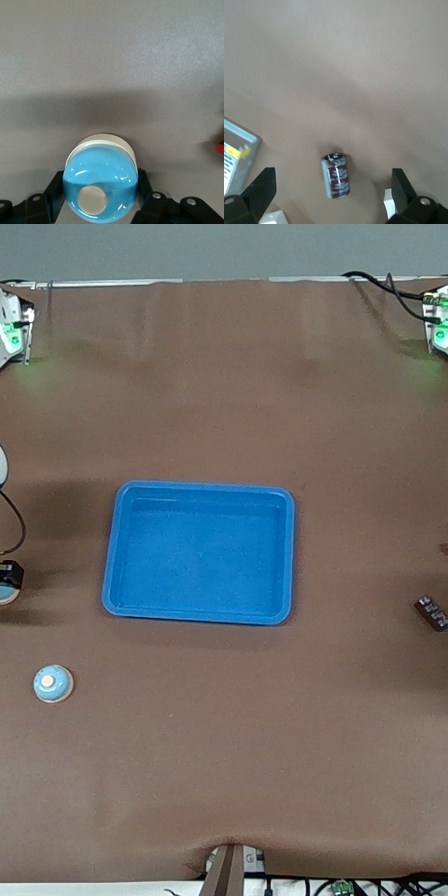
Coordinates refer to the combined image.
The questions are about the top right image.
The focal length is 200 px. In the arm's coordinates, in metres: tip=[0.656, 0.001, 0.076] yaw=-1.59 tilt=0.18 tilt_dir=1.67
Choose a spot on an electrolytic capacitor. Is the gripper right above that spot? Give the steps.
Electrolytic capacitor: at (336, 175)
Going straight down, the gripper lands at: (350, 146)
Offset right in the image ≈ -0.014 m
Offset up in the image ≈ -0.029 m
Image right, in the arm's axes = (cos(yaw), sin(yaw)) = (cos(-1.59), sin(-1.59)) = (-0.019, -1.000)
Image up, in the arm's axes = (-sin(yaw), cos(yaw)) = (1.000, -0.019)
Move = offset right × image right + offset up × image up = -0.014 × (-0.019, -1.000) + (-0.029) × (1.000, -0.019) = (-0.029, 0.015) m
Goal = tip + move = (0.656, 0.001) + (-0.029, 0.015) = (0.627, 0.016) m
Distance to move = √((-0.029)² + 0.015²) = 0.033 m
Lined up (within 0.02 m)? 0.033 ≥ 0.02, so no
